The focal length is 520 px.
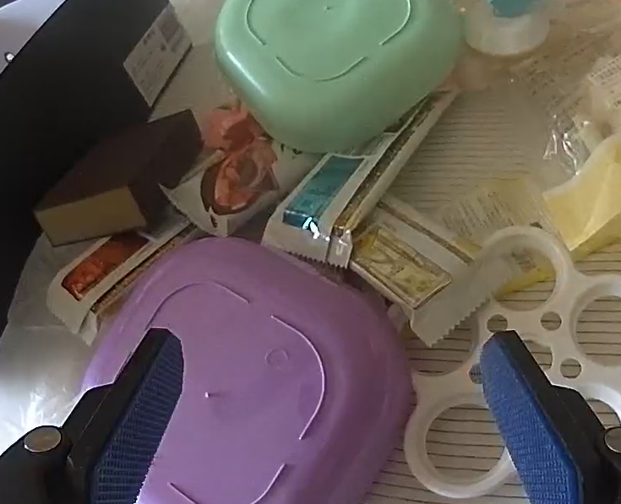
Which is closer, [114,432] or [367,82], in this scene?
[114,432]

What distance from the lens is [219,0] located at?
451 mm

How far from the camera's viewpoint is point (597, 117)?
0.182 metres

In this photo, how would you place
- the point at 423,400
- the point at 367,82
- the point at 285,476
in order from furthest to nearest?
the point at 367,82
the point at 423,400
the point at 285,476

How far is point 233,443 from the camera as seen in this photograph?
0.168 metres

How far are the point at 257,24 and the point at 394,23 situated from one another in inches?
2.88

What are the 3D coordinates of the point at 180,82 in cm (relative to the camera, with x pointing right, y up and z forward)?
(-10.5, 13.3, 38.9)

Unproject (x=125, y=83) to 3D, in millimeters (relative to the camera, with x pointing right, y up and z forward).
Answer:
(-135, 119, 345)

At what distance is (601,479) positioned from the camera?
6.3 cm

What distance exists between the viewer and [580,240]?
0.176 m

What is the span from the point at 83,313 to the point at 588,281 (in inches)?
8.41

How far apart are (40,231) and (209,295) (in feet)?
0.495

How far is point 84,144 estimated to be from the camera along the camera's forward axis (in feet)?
1.028

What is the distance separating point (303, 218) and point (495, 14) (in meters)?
0.151

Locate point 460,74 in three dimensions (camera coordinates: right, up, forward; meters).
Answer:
(0.084, 0.098, 0.270)

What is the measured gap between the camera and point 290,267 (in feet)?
0.659

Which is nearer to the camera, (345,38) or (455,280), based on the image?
(455,280)

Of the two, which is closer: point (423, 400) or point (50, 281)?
point (423, 400)

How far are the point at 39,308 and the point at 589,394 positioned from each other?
0.845 ft

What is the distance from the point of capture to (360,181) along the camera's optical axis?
0.764ft

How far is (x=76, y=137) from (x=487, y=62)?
253mm

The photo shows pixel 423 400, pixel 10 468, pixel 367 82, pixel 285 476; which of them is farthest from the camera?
pixel 367 82

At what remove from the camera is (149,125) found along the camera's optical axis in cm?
30.2
